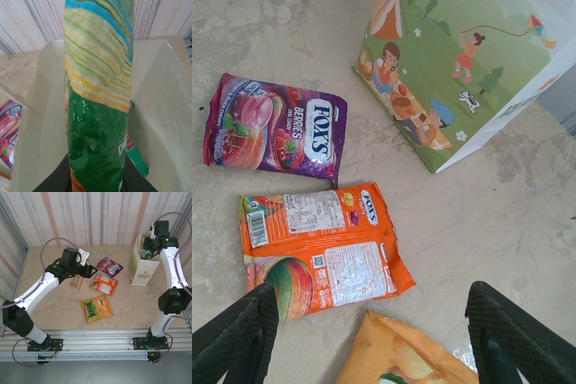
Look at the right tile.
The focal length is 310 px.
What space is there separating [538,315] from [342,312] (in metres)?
0.26

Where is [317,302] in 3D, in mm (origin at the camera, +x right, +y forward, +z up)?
(-63, 296, -106)

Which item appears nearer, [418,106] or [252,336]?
[252,336]

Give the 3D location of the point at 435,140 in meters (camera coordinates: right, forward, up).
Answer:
(0.064, 0.391, 0.064)

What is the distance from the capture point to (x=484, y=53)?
287 mm

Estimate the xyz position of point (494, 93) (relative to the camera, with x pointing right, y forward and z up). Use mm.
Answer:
(107, 307, 96)

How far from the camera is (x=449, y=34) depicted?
30.1 centimetres

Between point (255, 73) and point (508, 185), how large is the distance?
39.7 cm

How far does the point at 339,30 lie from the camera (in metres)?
0.49

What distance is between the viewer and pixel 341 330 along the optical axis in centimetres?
31.5

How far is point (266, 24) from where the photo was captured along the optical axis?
1.459ft

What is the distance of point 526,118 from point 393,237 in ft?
1.20

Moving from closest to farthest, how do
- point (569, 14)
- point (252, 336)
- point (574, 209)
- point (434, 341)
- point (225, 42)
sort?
point (252, 336) < point (569, 14) < point (434, 341) < point (225, 42) < point (574, 209)

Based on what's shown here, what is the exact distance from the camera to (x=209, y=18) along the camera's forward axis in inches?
16.27

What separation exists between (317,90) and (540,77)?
27.5cm

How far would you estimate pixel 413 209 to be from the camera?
0.41 m

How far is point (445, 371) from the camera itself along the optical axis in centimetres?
32.2

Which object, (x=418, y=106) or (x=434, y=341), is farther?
(x=418, y=106)

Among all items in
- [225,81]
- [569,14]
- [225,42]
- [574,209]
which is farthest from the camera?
[574,209]

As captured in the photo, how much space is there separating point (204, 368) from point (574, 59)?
0.36 meters

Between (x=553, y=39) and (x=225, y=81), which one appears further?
(x=225, y=81)

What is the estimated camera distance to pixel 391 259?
1.146ft

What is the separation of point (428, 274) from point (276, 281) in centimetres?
17.7
